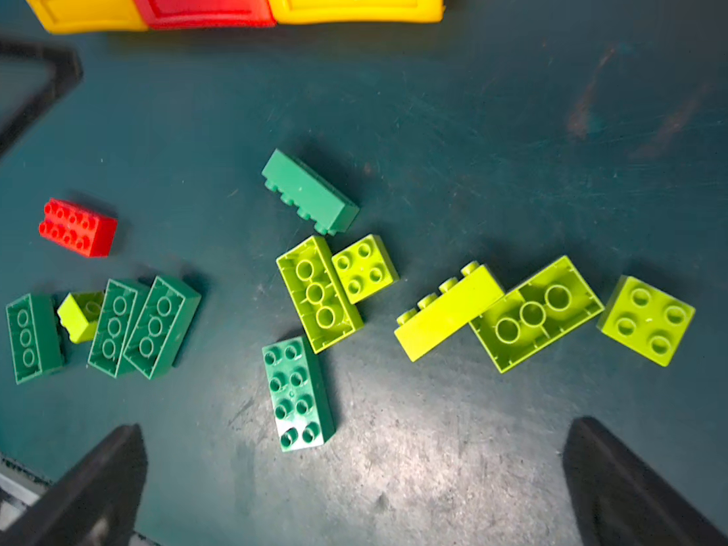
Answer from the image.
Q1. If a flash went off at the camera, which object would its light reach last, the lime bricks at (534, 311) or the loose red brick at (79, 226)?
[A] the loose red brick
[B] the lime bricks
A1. [A]

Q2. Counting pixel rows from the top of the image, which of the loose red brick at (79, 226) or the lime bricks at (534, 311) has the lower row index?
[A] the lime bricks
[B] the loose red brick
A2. [B]

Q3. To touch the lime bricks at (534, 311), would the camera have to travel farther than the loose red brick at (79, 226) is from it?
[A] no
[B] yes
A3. [A]

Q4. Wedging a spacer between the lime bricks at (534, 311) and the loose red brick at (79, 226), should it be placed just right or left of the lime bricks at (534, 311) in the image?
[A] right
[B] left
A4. [B]

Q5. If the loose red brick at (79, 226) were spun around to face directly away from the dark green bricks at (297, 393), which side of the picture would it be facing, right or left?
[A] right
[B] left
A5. [B]

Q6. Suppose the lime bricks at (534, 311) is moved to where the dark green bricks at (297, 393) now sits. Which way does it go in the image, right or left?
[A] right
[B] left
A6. [B]

